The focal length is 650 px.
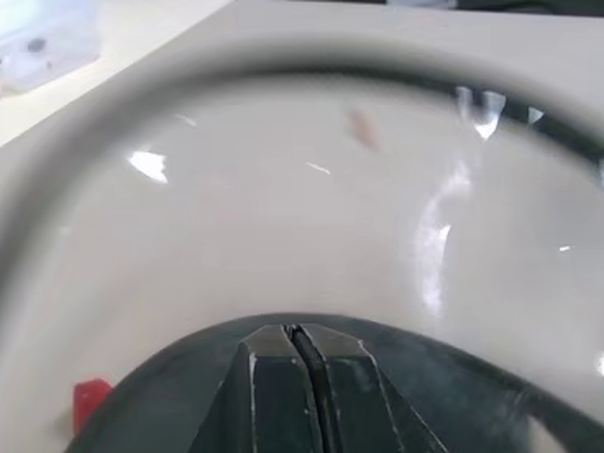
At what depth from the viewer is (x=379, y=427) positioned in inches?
2.66

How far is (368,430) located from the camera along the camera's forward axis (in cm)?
6.7

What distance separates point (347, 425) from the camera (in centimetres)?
6.7

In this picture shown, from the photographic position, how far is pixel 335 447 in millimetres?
65

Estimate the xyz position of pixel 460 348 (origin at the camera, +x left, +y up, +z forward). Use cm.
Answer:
(-6.0, -4.7, 24.9)

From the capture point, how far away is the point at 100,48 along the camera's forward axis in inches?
24.96

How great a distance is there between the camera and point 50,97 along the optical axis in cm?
54.9

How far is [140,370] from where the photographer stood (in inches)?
8.79

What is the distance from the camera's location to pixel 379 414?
0.069 m

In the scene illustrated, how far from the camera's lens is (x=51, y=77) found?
587 mm
